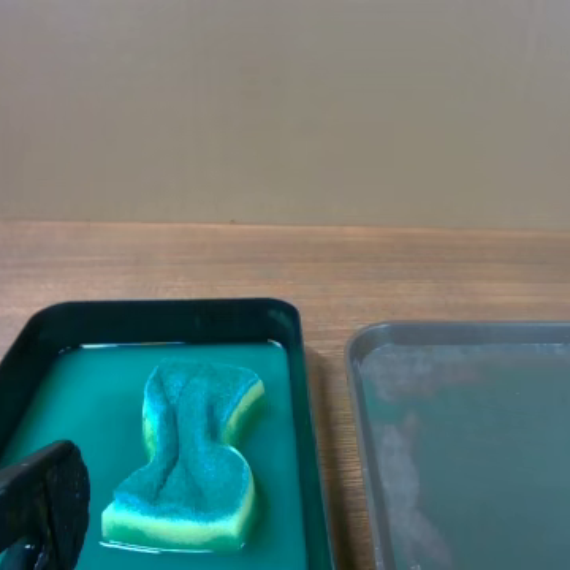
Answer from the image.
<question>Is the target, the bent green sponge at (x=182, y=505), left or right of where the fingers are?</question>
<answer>left</answer>
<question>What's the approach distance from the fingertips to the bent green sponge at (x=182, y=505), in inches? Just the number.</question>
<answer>4.0</answer>
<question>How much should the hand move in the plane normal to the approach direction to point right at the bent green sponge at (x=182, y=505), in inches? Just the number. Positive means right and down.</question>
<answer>-3.0, 5.1</answer>
